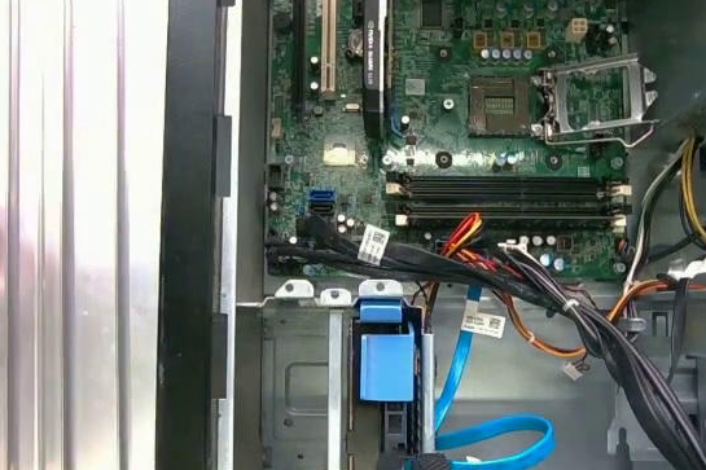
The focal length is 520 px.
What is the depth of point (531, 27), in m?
0.355
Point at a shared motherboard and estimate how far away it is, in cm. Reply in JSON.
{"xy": [443, 92], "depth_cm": 35.4}
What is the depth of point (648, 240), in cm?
34.5
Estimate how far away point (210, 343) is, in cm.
19.0
